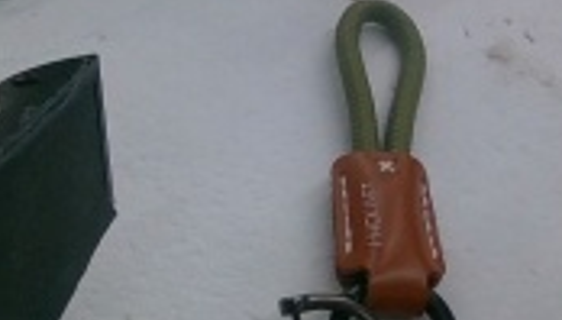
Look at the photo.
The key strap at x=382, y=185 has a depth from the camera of 16.8 cm.
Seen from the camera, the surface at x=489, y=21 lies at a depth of 23.0 cm.
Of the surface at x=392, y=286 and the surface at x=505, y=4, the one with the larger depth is the surface at x=505, y=4.
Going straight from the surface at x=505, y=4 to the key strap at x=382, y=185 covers 10.5 cm.
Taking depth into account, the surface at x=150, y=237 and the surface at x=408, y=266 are 6.1 cm apart.
